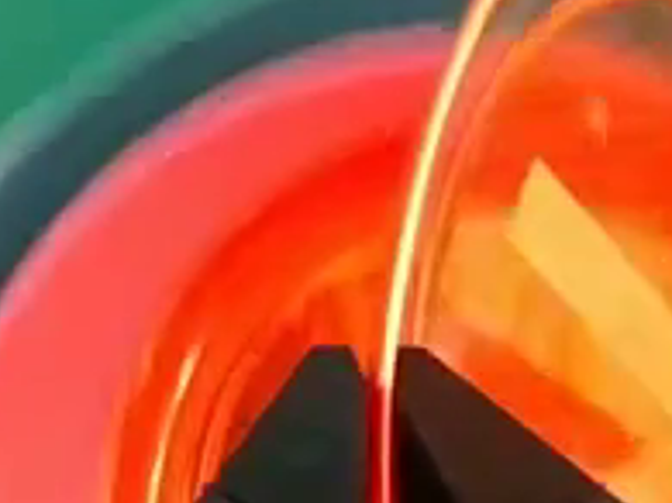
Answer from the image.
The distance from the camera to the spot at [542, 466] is 7.8 cm.
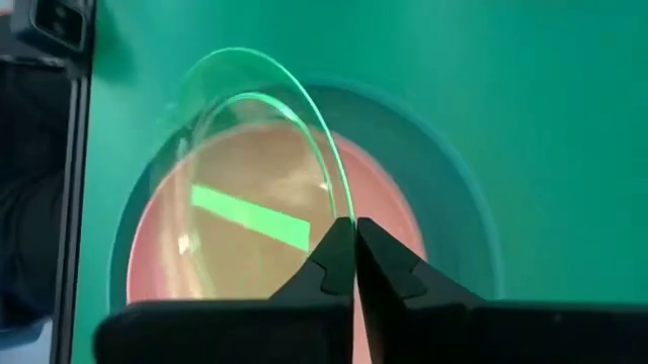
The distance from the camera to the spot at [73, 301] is 28.8 cm.
